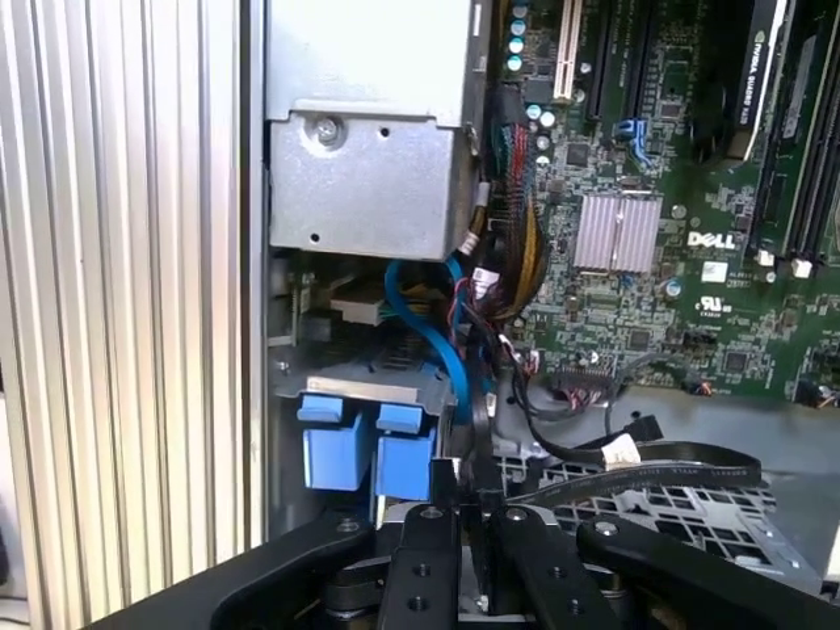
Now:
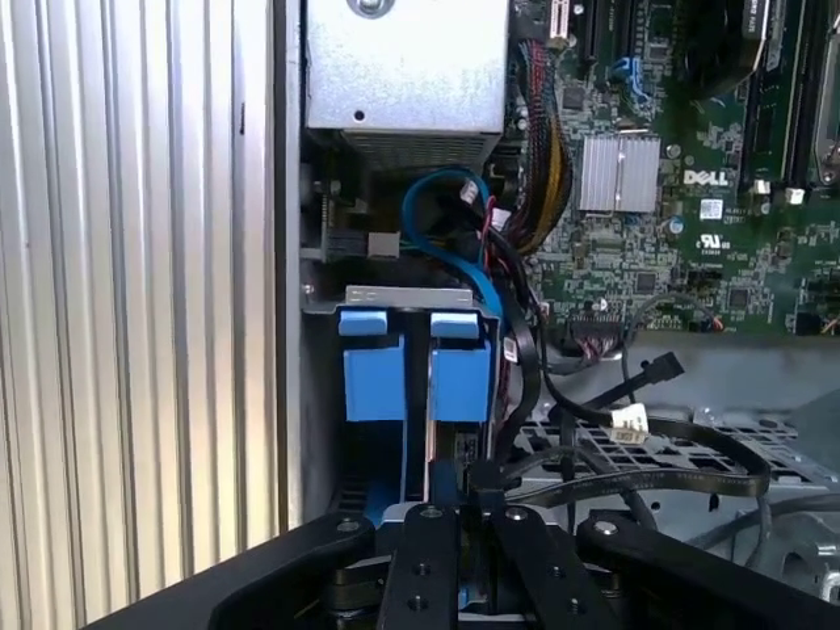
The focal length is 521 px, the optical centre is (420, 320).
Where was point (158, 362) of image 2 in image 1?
[187, 372]
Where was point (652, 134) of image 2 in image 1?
[658, 194]
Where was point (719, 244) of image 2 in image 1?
[720, 307]
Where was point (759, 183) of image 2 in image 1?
[762, 253]
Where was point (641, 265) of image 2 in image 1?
[635, 323]
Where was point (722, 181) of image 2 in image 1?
[729, 244]
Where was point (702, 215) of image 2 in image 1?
[704, 278]
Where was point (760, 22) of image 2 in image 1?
[754, 113]
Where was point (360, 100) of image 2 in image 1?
[316, 224]
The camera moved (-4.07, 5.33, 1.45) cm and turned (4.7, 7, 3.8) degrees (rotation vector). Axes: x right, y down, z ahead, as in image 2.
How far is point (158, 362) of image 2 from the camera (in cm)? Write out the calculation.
In image 1: (187, 372)
Lens distortion: small
With the camera's turn undone = (187, 372) rotated by (-4.7, -7, -3.8) degrees = (108, 439)
Shift in y = 439 - 362 = 77 px
Pixels from centre = 439 - 320 = 119 px
Depth = (focal length × move down - pixels from centre × move ahead) / shift = (521 × 5.33 - 119 × 1.45) / 77 = (2776.93 - 172.55) / 77 = 2604.38 / 77 = 33.8 cm
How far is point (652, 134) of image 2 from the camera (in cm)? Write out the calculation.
In image 1: (658, 194)
Lens distortion: small
With the camera's turn undone = (658, 194) rotated by (-4.7, -7, -3.8) degrees = (575, 231)
Shift in y = 231 - 134 = 97 px
Pixels from centre = 231 - 320 = -89 px
Depth = (focal length × move down - pixels from centre × move ahead) / shift = (521 × 5.33 - (-89) × 1.45) / 97 = (2776.93 - (-129.05)) / 97 = 2905.98 / 97 = 30.0 cm
